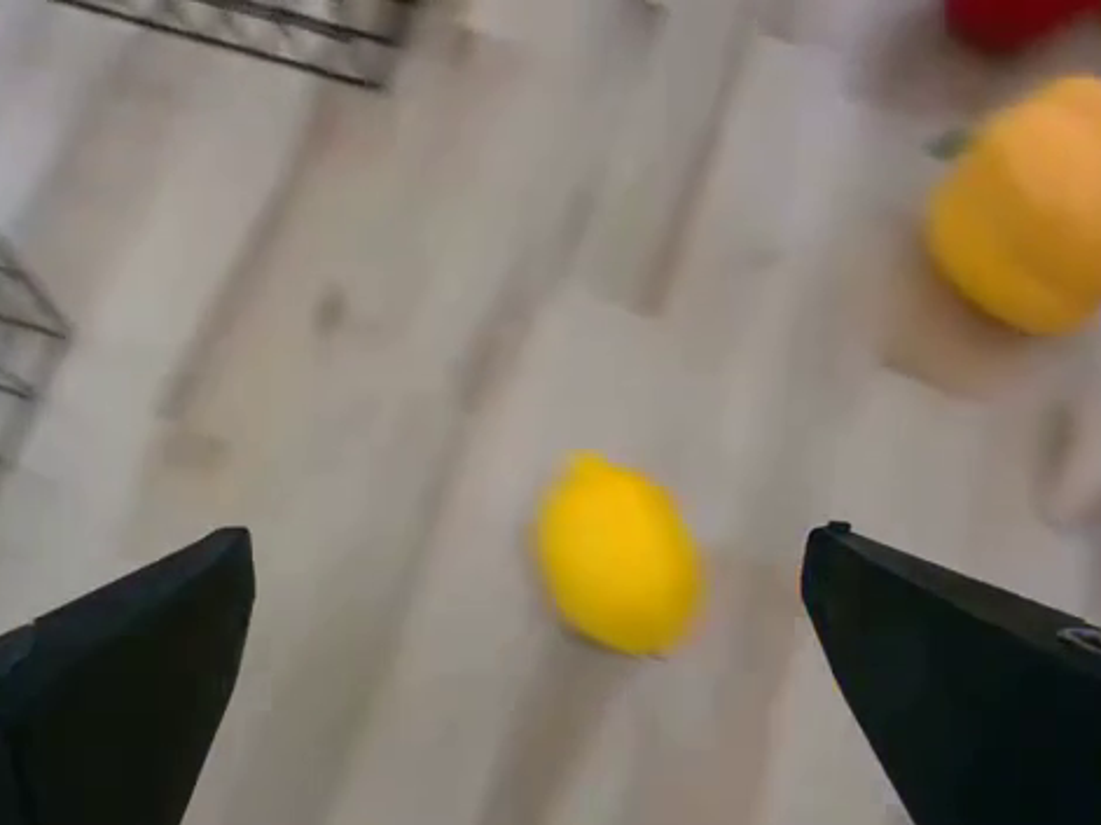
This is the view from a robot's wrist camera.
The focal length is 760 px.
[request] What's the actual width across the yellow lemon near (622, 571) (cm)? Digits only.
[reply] 5.8
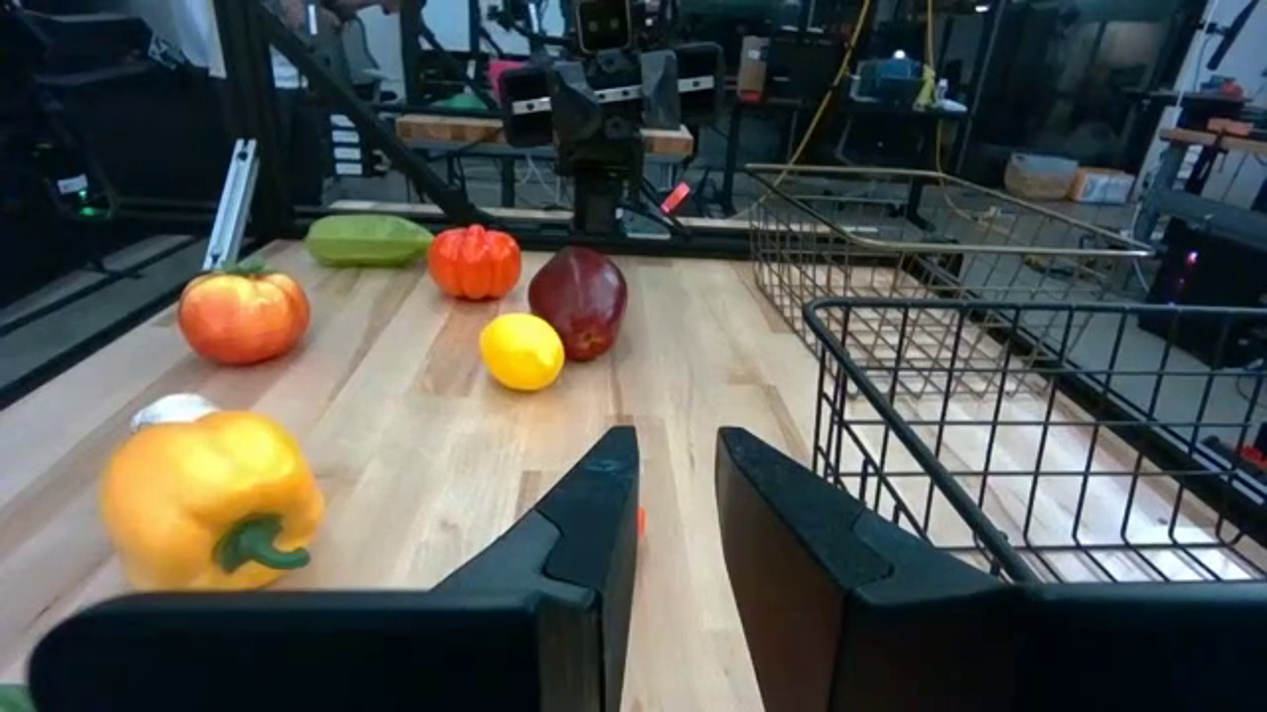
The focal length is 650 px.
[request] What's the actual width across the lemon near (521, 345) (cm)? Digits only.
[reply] 5.5
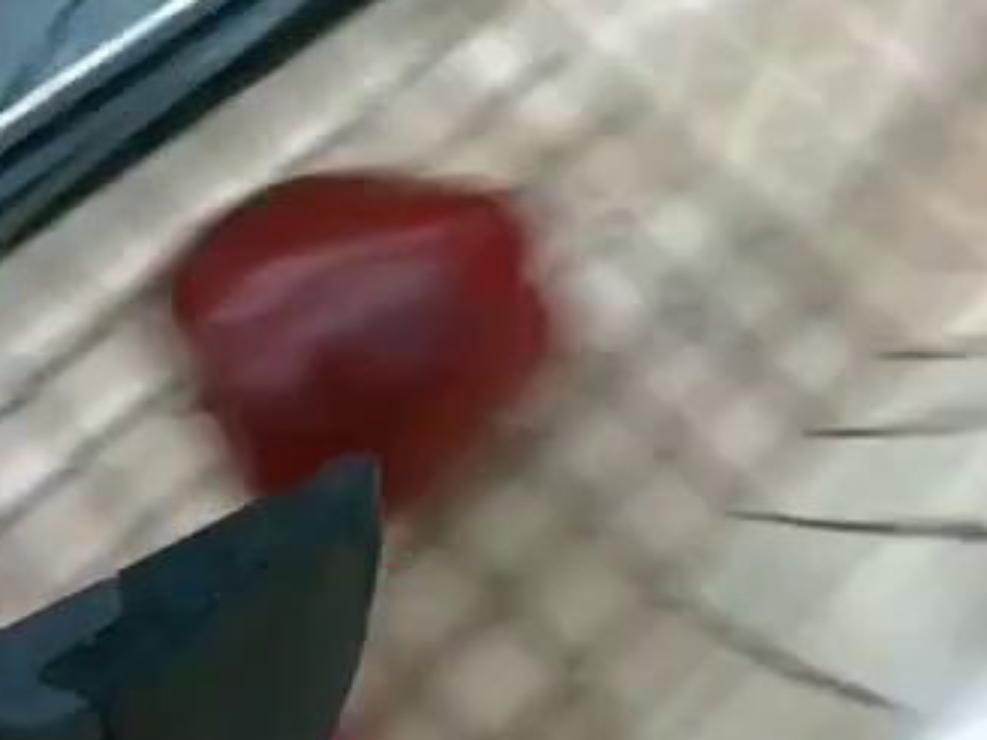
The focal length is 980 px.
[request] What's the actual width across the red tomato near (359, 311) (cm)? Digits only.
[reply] 7.1
